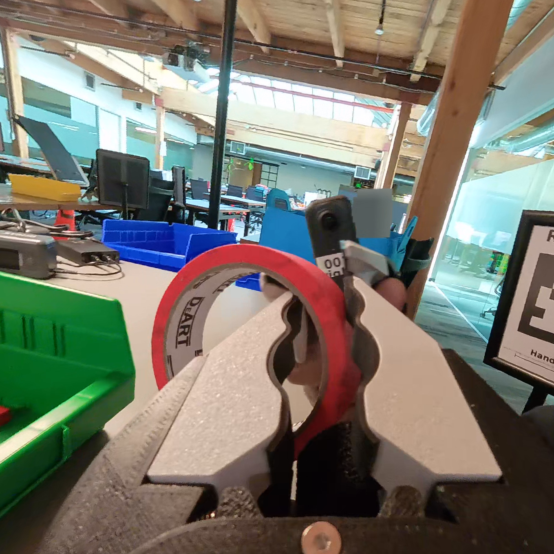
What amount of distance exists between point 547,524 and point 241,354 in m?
0.076

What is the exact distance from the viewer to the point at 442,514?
5.0 cm

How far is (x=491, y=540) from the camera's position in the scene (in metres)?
0.043

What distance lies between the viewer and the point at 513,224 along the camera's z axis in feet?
11.863

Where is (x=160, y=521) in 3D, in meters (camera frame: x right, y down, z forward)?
(-0.020, 0.043, 0.055)

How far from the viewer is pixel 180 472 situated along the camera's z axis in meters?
0.063

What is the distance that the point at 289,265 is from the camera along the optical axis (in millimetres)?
131

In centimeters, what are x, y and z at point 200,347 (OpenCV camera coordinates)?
(-4.0, 4.0, 18.0)

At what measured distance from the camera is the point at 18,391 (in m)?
0.268

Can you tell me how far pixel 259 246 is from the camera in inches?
5.46

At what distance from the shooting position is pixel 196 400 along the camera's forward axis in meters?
0.079

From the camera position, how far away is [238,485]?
0.063 metres

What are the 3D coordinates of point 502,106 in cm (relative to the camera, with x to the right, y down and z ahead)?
(288.1, -210.0, 414.1)
